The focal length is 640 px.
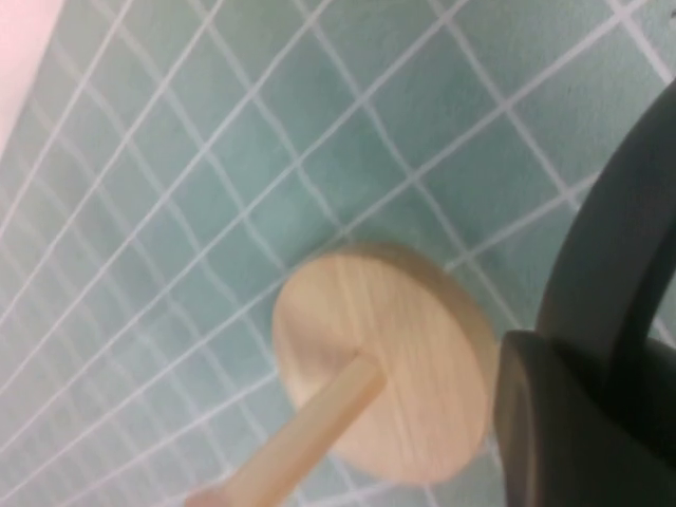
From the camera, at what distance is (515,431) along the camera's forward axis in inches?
4.22

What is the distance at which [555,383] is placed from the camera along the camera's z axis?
0.303 ft

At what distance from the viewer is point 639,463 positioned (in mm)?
72

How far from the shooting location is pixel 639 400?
10.2cm

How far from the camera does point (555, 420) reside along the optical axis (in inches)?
3.24

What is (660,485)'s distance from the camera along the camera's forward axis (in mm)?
66

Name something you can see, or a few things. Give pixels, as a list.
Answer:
- headband (622,242)

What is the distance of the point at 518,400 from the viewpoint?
105 millimetres

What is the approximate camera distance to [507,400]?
0.117m
